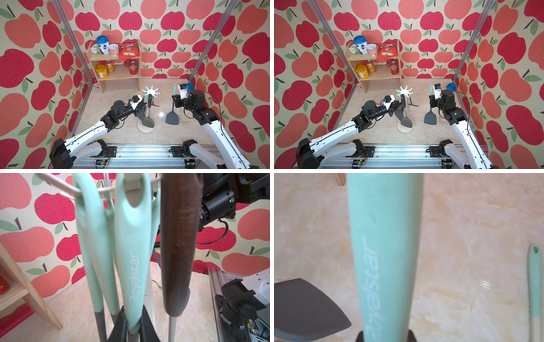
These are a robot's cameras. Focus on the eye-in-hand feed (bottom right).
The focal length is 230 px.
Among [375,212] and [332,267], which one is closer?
[375,212]

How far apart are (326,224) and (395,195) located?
17.30 inches

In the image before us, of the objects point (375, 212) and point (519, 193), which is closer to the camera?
point (375, 212)

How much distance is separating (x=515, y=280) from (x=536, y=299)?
0.120 feet

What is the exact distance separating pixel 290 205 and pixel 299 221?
2.03 inches

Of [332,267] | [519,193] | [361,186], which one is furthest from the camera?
[519,193]

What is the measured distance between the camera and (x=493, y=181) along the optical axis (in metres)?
0.49

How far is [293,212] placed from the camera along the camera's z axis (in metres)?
0.46

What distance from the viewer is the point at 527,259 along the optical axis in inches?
16.49

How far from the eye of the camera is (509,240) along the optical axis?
1.420ft

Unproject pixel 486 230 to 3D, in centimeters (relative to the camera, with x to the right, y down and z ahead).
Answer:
(14.0, -4.9, 43.9)

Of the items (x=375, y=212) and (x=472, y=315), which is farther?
(x=472, y=315)

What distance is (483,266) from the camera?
414 millimetres

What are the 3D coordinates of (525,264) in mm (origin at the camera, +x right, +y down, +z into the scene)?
(193, 7, 415)

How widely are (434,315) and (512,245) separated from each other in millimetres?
182

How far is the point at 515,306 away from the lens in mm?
389

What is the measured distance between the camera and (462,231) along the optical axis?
0.44 m

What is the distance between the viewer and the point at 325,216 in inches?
18.01

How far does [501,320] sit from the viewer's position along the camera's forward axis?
382 mm

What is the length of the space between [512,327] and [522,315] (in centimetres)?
2.4

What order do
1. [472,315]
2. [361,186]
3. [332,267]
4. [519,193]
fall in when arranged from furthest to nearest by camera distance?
[519,193], [332,267], [472,315], [361,186]

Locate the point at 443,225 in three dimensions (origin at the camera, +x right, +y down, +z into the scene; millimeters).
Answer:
(64, -60, 446)
